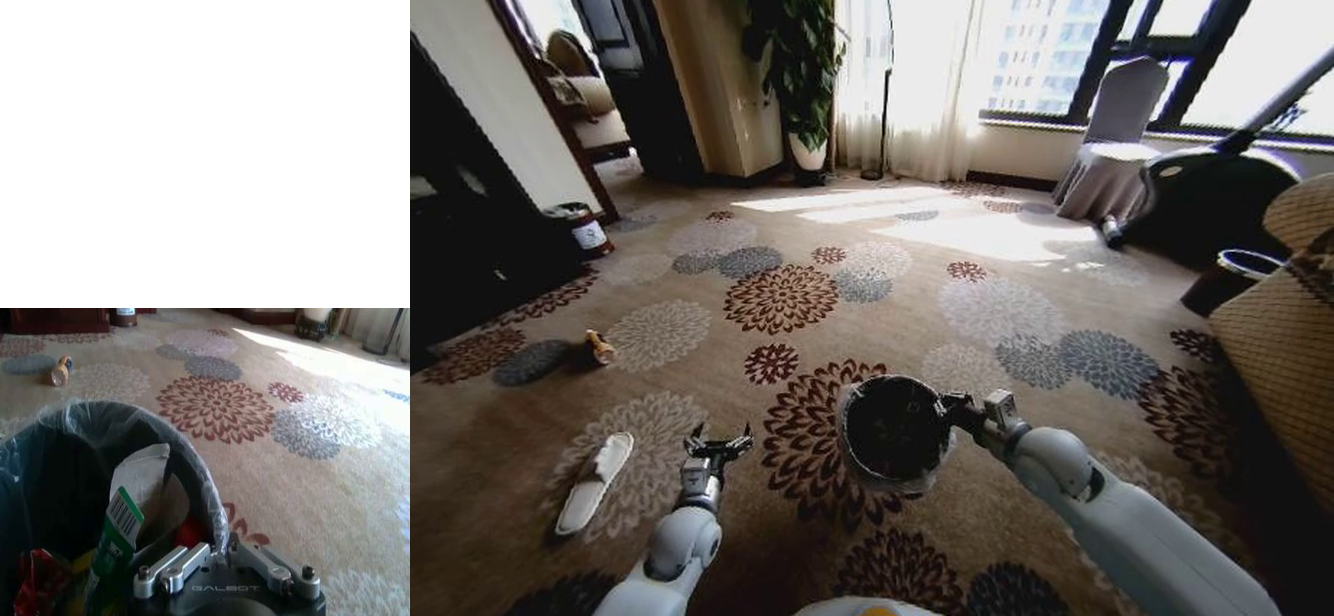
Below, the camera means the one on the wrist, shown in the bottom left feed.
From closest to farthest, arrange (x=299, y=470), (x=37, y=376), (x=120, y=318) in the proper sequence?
1. (x=299, y=470)
2. (x=37, y=376)
3. (x=120, y=318)

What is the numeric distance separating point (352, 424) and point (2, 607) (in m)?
1.354

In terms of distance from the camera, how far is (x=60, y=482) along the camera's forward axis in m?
0.230

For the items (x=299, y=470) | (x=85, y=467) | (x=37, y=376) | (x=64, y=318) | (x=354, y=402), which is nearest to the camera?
(x=85, y=467)

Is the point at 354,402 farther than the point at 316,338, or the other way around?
the point at 316,338

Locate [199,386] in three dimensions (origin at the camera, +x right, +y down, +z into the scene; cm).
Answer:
(-3.2, -30.1, 131.0)

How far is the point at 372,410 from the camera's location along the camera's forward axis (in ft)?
4.404

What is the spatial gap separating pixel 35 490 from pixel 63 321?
1.840 m

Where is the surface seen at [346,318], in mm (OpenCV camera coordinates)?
(1555, -1178, 2658)

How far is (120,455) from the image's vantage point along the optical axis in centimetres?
22.4

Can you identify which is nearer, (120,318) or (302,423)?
(302,423)

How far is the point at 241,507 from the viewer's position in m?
0.738

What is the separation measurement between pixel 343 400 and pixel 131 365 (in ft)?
4.063

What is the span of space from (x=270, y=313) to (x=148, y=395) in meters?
2.049

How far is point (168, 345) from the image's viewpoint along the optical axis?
175.6cm

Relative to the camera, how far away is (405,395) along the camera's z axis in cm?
156.1

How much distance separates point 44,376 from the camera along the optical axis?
1198mm

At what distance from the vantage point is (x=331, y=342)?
238.8cm

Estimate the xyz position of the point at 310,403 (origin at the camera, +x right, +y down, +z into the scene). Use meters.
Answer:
(0.572, -0.234, 1.319)

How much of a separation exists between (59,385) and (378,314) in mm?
2814

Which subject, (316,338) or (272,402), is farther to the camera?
(316,338)

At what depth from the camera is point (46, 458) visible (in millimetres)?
218

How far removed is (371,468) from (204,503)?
3.315 feet
